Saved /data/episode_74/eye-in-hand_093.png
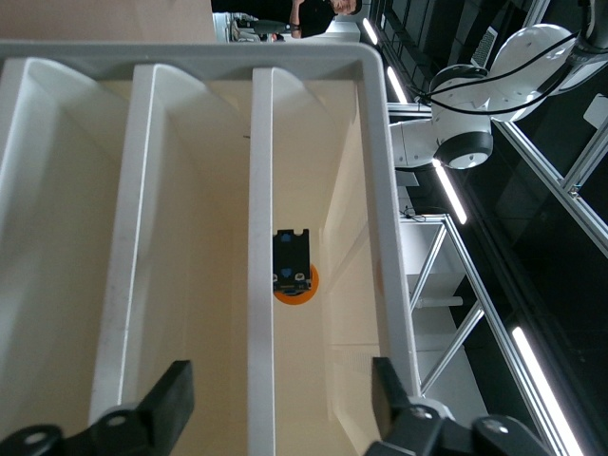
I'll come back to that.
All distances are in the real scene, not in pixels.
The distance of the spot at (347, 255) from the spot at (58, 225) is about 7.9 inches.
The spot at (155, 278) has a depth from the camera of 8.1 inches.
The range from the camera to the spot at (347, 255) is 11.9 inches.
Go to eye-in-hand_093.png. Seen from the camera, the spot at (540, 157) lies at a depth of 50.1 inches.
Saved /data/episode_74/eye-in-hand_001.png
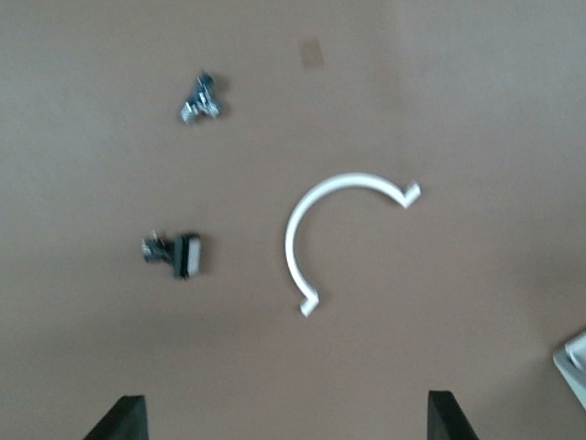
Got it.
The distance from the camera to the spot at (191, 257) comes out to 21.6 inches.
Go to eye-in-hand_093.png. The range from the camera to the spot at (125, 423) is 4.2 inches.
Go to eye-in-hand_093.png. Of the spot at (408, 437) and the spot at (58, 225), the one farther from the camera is the spot at (58, 225).
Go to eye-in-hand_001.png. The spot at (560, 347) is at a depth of 22.4 inches.
